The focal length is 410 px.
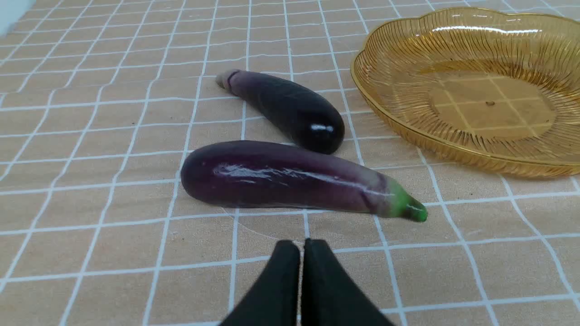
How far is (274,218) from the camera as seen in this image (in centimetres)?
28.5

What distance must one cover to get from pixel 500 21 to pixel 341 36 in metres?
0.17

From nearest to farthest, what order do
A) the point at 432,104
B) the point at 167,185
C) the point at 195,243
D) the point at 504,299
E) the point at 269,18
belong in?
the point at 504,299 < the point at 195,243 < the point at 167,185 < the point at 432,104 < the point at 269,18

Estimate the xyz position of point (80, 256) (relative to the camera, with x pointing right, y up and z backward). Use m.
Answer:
(-0.138, -0.058, -0.269)

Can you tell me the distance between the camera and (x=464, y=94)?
1.249 feet

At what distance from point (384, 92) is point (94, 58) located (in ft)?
1.08

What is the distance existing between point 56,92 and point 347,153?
1.009 ft

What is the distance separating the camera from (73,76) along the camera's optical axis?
1.464 ft

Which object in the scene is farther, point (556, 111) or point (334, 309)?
point (556, 111)

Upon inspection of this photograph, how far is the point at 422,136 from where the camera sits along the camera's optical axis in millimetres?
295

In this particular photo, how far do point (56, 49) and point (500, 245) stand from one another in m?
0.51

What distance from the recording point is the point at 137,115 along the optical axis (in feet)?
1.27

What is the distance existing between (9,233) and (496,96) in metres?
0.41

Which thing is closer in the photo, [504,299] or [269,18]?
[504,299]

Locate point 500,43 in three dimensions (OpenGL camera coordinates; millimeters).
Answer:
(210, 126, -413)

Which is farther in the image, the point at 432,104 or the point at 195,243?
the point at 432,104

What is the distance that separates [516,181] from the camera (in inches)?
11.70

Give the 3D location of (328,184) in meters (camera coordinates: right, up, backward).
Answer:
(0.024, -0.011, -0.261)

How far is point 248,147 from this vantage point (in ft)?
0.89

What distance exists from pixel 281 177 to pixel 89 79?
0.965ft

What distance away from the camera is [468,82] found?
39.6cm

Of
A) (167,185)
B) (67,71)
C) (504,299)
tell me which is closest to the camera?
(504,299)

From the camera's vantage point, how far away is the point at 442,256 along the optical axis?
0.836 ft
